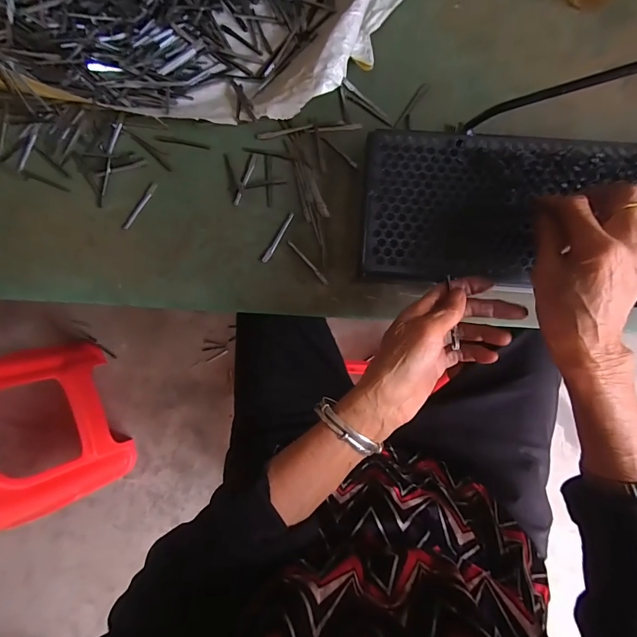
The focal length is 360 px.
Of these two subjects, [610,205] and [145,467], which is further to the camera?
[145,467]

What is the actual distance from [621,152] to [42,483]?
1107 millimetres

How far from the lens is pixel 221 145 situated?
0.450 meters

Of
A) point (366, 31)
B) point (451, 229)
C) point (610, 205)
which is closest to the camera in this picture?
point (610, 205)

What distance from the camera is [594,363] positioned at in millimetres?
276

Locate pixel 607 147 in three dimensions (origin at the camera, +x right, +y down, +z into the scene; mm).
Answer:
(278, -164, 350)

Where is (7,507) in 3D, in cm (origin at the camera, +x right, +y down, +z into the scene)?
(-61.5, 37.3, 72.1)

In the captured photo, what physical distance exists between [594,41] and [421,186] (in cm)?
29.2

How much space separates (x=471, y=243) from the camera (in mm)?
360

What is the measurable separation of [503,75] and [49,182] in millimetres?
570

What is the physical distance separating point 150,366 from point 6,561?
71.6 centimetres

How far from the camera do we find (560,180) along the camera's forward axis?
13.59 inches

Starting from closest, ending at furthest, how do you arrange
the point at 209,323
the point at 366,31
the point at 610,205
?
the point at 610,205, the point at 366,31, the point at 209,323

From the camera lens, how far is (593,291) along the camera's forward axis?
0.262 metres

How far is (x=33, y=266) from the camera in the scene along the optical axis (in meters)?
0.467

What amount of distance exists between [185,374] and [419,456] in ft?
2.620

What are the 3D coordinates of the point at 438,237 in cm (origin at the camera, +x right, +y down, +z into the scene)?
(11.8, -8.0, 35.9)

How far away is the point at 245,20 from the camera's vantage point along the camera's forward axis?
1.482 ft

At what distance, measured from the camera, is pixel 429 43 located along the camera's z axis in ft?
1.480

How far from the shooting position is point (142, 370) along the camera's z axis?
1.033m

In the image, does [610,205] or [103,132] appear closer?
[610,205]

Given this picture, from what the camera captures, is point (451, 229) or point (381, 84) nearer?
point (451, 229)

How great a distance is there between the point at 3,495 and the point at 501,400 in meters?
0.907
